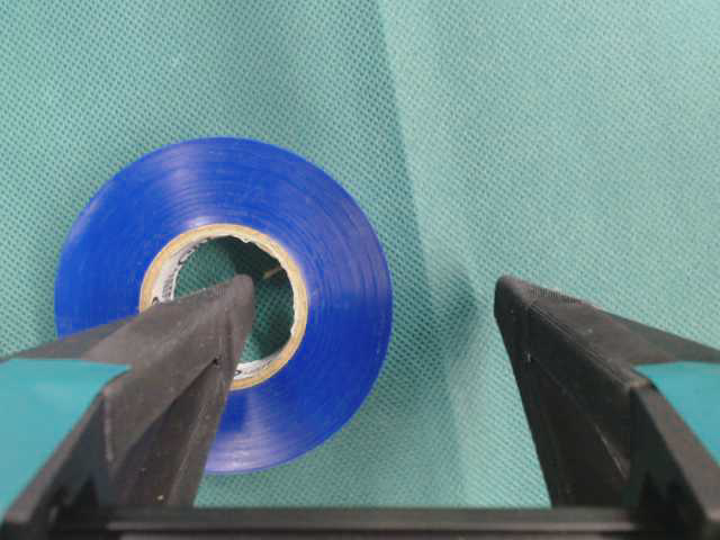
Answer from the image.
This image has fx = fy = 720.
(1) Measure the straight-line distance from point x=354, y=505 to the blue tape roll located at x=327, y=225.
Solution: A straight line from point x=354, y=505 to the blue tape roll located at x=327, y=225 would be 72 mm long.
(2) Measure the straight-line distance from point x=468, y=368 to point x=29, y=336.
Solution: A straight line from point x=468, y=368 to point x=29, y=336 would be 109 mm long.
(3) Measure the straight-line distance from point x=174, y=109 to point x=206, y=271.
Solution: A straight line from point x=174, y=109 to point x=206, y=271 would be 40 mm long.
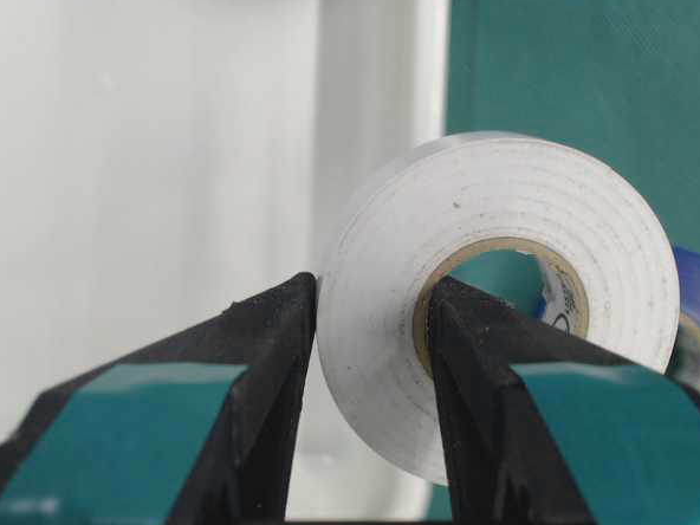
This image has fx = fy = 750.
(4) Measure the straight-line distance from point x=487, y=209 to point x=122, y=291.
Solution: A straight line from point x=487, y=209 to point x=122, y=291 would be 154 mm long.
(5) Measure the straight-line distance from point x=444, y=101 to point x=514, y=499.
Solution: A straight line from point x=444, y=101 to point x=514, y=499 would be 193 mm long.
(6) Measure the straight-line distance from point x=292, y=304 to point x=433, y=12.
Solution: A straight line from point x=292, y=304 to point x=433, y=12 would be 119 mm long.
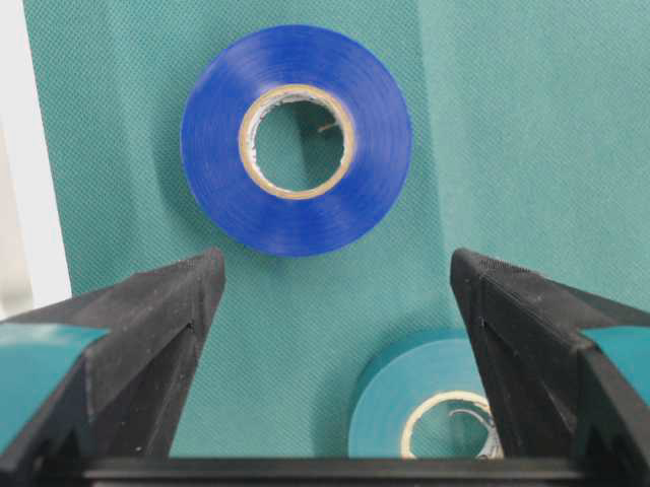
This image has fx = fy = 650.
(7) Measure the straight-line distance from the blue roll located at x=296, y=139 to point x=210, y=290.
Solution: A straight line from the blue roll located at x=296, y=139 to point x=210, y=290 would be 84 mm long.
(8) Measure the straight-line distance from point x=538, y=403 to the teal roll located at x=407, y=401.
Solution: A straight line from point x=538, y=403 to the teal roll located at x=407, y=401 would be 92 mm long.
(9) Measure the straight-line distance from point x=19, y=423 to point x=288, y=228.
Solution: A straight line from point x=19, y=423 to point x=288, y=228 would be 126 mm long.
